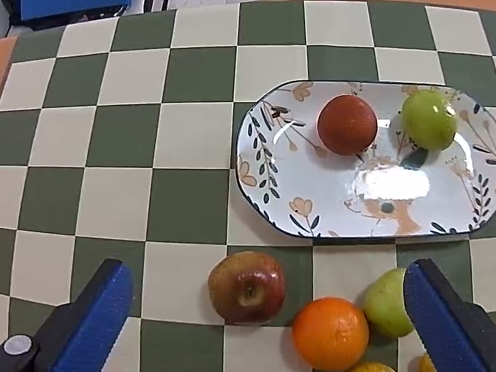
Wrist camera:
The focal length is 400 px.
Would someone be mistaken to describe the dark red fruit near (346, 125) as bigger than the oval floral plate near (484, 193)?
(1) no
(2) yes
2
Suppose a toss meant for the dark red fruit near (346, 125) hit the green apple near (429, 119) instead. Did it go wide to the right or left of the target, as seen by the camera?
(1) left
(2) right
2
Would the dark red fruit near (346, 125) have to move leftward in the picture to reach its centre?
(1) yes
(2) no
1
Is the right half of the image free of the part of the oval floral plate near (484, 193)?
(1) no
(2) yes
1
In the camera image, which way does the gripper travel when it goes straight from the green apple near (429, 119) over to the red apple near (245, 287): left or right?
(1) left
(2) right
1
